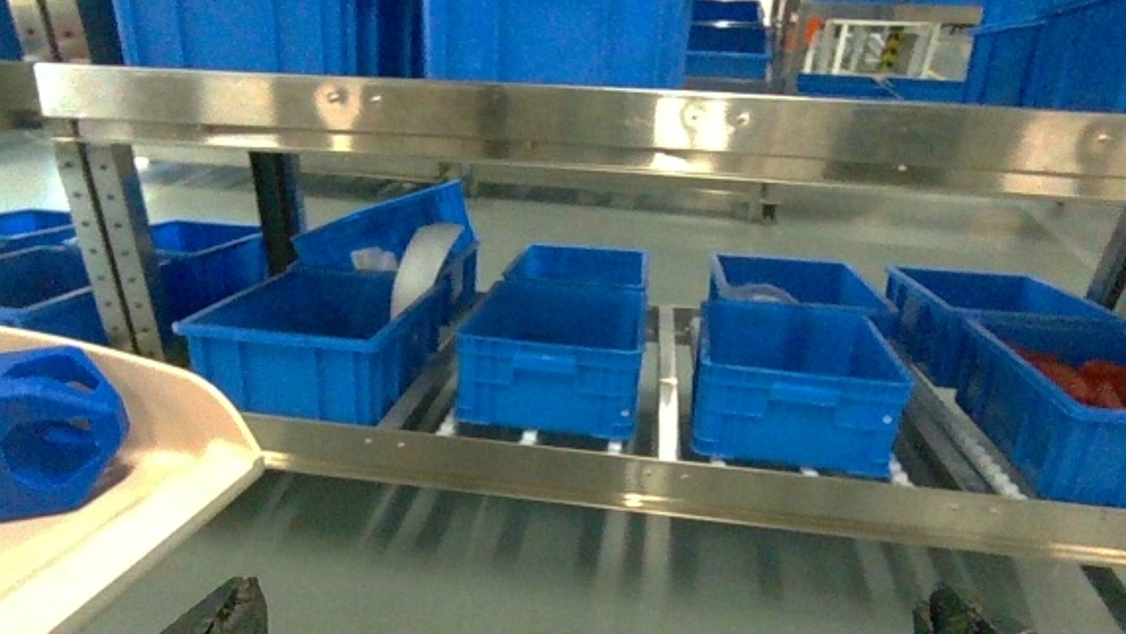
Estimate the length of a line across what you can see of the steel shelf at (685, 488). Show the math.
Actual span ≈ 9.3 cm
Opposite edges: (682, 517), (688, 462)
Apparent span = sqrt((688 - 682)^2 + (517 - 462)^2) = 55 px
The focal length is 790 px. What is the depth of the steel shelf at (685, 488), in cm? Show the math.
Depth = focal length * actual span / apparent span = 790 * 9.3 / 55 = 133.6 cm
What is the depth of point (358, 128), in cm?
105.6
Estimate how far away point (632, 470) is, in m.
1.256
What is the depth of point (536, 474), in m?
1.285
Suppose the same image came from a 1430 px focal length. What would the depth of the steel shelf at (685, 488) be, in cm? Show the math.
Depth = focal length * actual span / apparent span = 1430 * 9.3 / 55 = 241.8 cm
